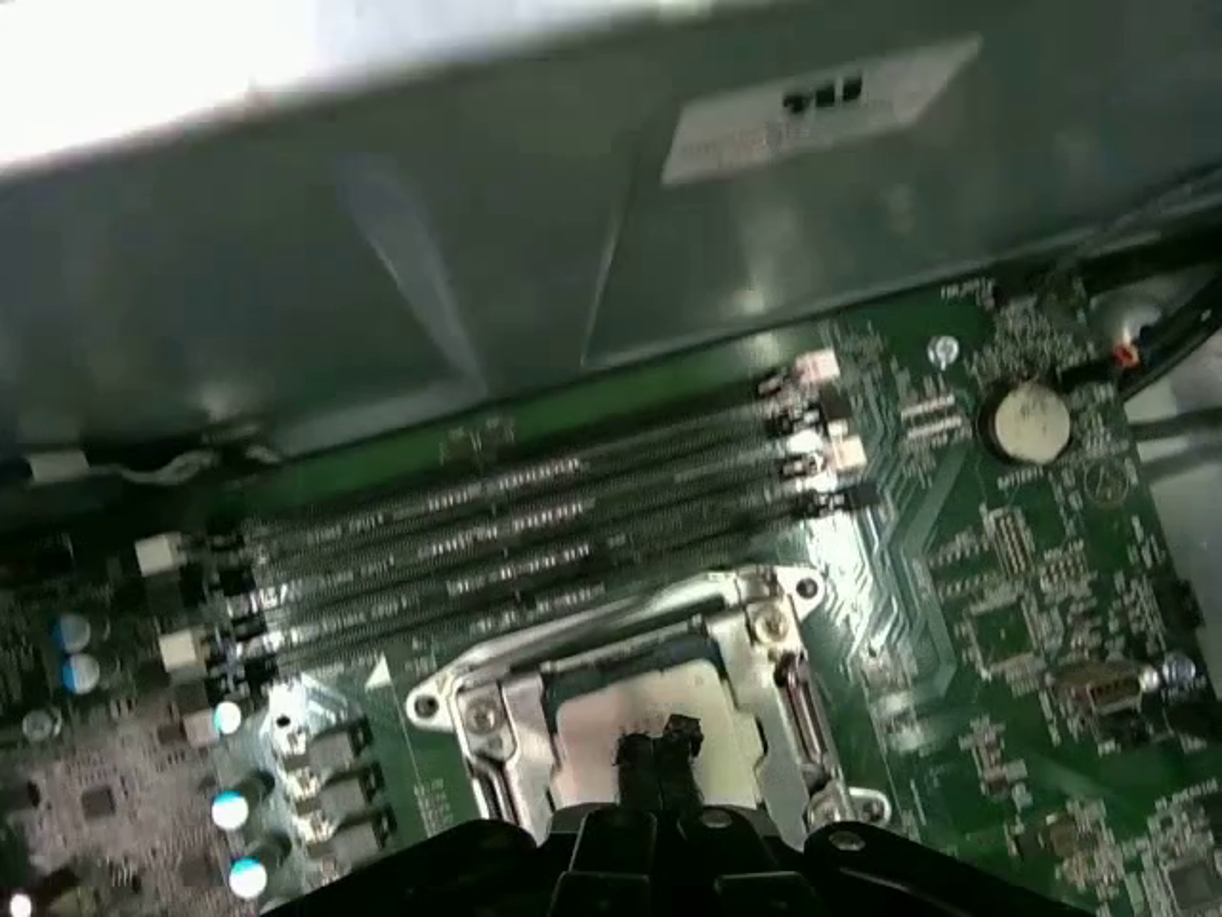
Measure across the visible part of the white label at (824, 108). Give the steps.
Real size ≈ 3.1 cm
Opposite edges: (670, 148), (955, 75)
Size in pixels = √((955 − 670)² + (148 − 75)²) = 294 px
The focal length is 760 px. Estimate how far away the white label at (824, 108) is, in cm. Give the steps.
Distance = focal length × real size ÷ size in pixels = 760 × 3.1 ÷ 294 = 8.0 cm
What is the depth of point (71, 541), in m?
0.172
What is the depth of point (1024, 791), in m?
0.188
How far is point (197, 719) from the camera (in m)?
0.170
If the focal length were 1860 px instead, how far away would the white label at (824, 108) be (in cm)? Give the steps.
Distance = focal length × real size ÷ size in pixels = 1860 × 3.1 ÷ 294 = 19.6 cm
